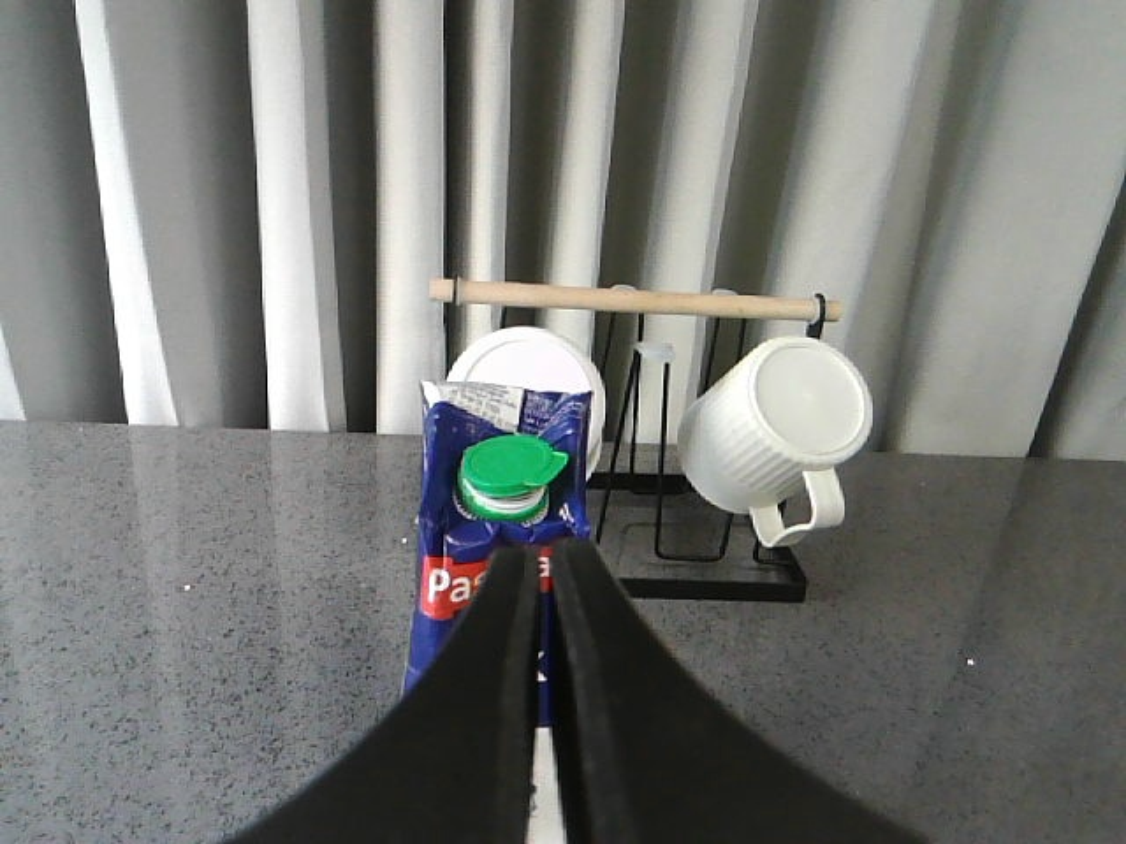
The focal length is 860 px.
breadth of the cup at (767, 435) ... 11.4 centimetres
